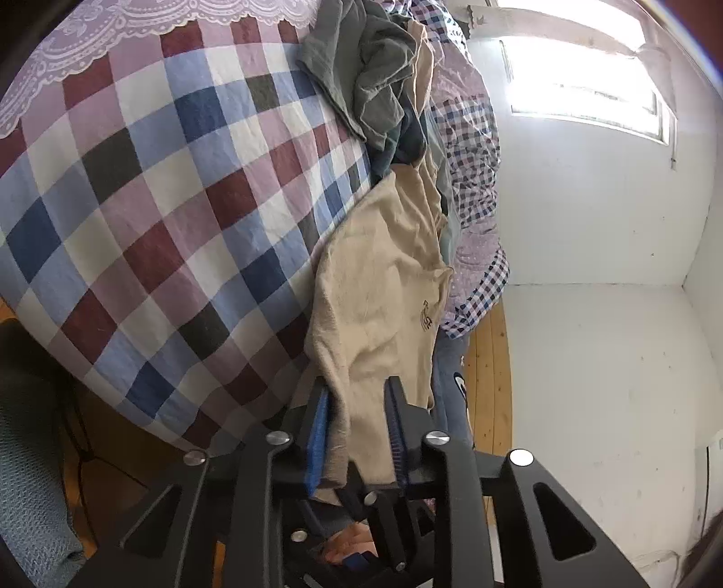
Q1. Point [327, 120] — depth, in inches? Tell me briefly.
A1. Point [327, 120] is at a depth of 7.0 inches.

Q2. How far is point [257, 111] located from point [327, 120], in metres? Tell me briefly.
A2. distance from point [257, 111] to point [327, 120] is roughly 0.081 metres

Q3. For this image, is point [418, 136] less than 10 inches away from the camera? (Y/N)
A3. N

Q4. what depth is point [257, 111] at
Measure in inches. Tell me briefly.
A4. From the viewpoint of this photo, point [257, 111] is 4.6 inches away.

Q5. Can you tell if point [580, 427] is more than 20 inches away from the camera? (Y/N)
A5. Y

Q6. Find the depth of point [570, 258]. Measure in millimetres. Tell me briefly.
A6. The distance between the lens and point [570, 258] is 1442 millimetres.

